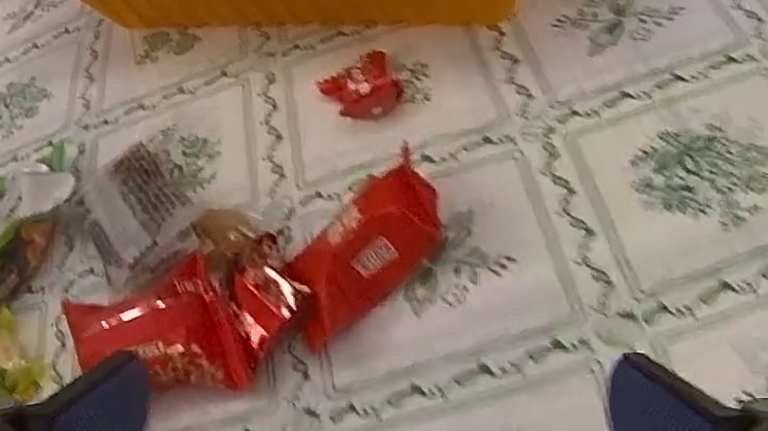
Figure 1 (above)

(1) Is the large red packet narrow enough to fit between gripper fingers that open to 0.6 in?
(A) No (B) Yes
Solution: A
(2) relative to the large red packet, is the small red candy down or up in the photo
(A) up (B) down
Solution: A
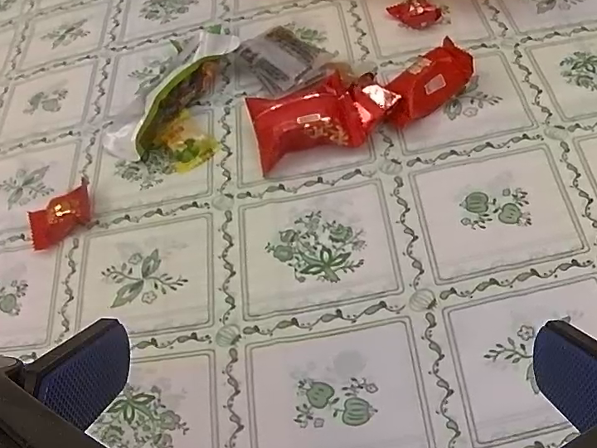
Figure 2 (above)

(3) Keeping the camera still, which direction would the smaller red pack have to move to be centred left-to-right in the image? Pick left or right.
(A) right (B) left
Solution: B
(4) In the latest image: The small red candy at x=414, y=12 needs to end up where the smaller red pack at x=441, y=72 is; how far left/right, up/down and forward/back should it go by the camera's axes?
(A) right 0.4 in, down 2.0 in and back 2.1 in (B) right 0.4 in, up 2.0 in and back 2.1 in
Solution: A
